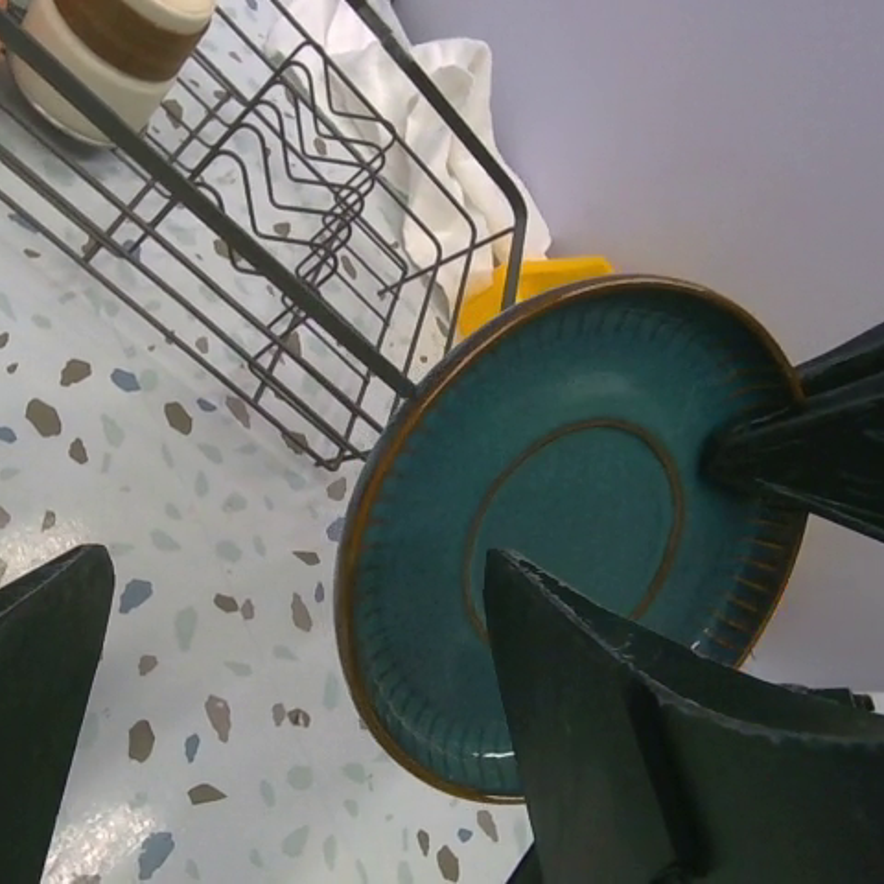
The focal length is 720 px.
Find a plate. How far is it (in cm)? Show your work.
Location: (547, 442)
Edges: (343, 661), (796, 378)
Apparent size = √((796 − 343)² + (661 − 378)²) = 534 px
Physical size ≈ 13.7 cm
Depth = focal length × physical size / apparent size = 720 × 13.7 / 534 = 18.5 cm
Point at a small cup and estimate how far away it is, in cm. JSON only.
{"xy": [126, 46], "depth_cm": 32.3}
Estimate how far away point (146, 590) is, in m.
0.32
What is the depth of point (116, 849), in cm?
27.2
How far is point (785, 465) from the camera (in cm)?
18.7
